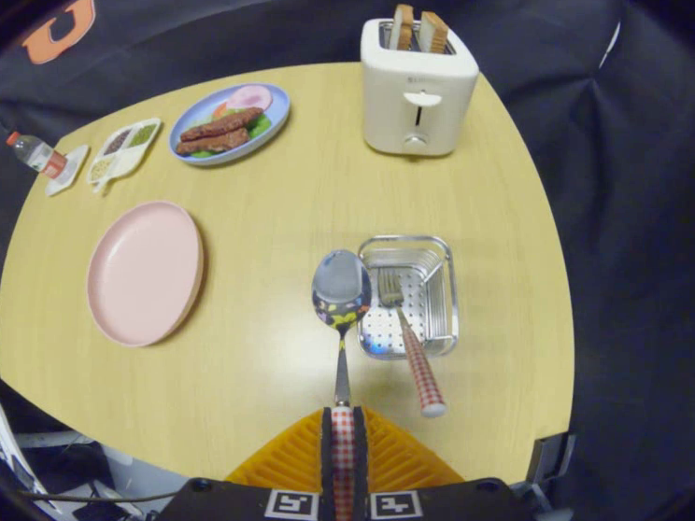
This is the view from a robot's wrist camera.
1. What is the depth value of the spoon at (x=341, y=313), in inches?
Approximately 6.5 inches
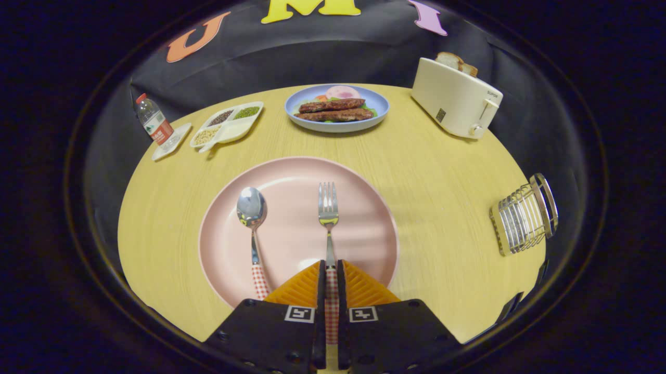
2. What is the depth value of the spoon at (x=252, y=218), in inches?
Approximately 6.2 inches
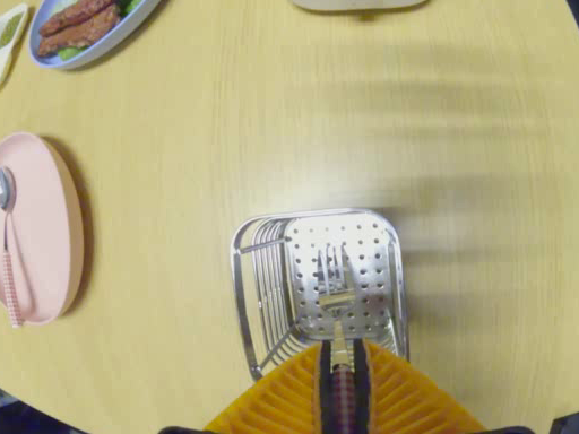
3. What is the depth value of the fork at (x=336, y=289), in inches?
Approximately 9.9 inches
